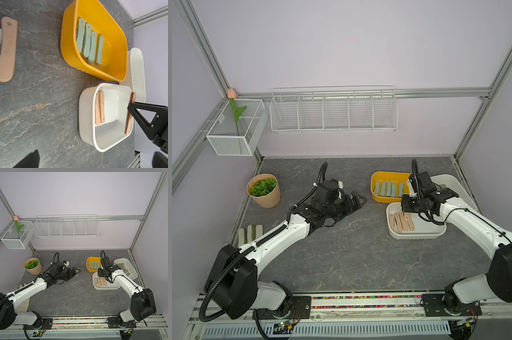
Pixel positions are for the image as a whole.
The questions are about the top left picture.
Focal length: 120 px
<question>Work out how long the loose knife at pixel (6, 50) is.</question>
<answer>About 4.0 in.</answer>
<question>How far from the camera would you say the loose knife at pixel (6, 50) is?</question>
<answer>About 7.3 in.</answer>
